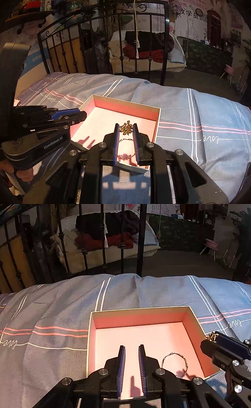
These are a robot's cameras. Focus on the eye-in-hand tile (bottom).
Query: For this image, determine the depth of the grey-blue striped sheet located at (x=43, y=312).
(1) 26.6 centimeters
(2) 18.5 centimeters
Result: 1
Query: In terms of depth, which comes first from the camera: point (x=93, y=302) or point (x=115, y=272)?
(1) point (x=93, y=302)
(2) point (x=115, y=272)
Result: 1
Query: is point (x=142, y=294) further away than 10 centimeters from cam
(1) Yes
(2) No
Result: 1
Query: How far away from the viewer does point (x=142, y=370) sit?
(1) 5.3 centimeters
(2) 18.1 centimeters
(3) 12.0 centimeters
(4) 7.9 centimeters
Result: 4
Query: Estimate the true distance between point (x=142, y=370) and the grey-blue striped sheet located at (x=43, y=312).
(1) 62.6 centimeters
(2) 29.4 centimeters
(3) 133.2 centimeters
Result: 2
Query: Let me know the depth of point (x=100, y=271).
(1) 126.5 centimeters
(2) 75.8 centimeters
Result: 1
